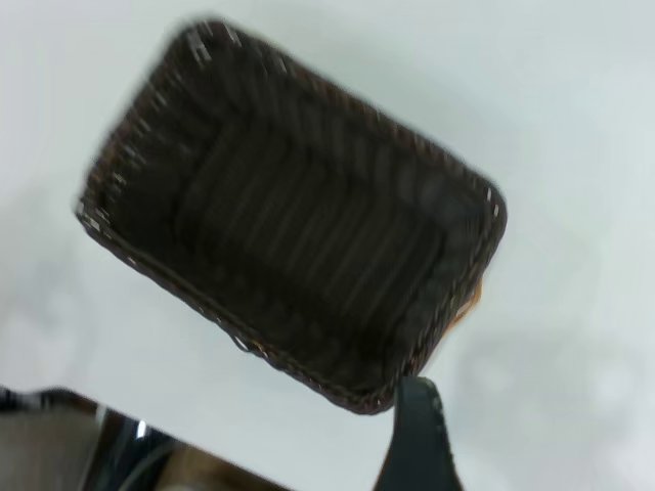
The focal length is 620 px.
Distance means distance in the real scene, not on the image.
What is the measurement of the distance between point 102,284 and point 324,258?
9.25 inches

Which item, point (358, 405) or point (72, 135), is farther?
point (72, 135)

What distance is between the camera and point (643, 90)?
56.1cm

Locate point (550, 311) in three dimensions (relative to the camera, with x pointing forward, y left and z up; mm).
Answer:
(557, -203, -54)

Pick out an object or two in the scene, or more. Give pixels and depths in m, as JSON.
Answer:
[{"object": "dark basket", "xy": [297, 216], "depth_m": 0.593}]

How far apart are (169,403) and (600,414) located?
15.54 inches

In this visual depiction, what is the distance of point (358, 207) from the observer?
586 mm

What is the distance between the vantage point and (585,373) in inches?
21.49

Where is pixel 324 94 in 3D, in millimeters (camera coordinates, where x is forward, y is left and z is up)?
(470, -2, 118)

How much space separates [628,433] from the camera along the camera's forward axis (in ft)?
1.751

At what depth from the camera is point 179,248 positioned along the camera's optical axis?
604mm

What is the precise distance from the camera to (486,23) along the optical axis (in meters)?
0.595

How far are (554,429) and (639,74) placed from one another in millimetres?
325

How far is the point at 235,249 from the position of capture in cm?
59.9

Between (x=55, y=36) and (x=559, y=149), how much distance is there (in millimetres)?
533

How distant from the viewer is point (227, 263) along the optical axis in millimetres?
599
